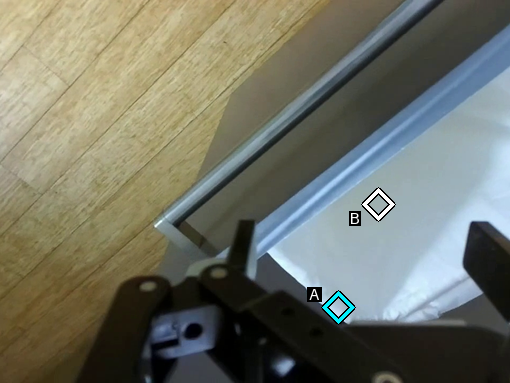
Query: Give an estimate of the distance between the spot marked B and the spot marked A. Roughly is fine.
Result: 5 in
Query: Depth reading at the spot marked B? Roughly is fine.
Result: 17 in
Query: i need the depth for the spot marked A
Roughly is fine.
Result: 18 in
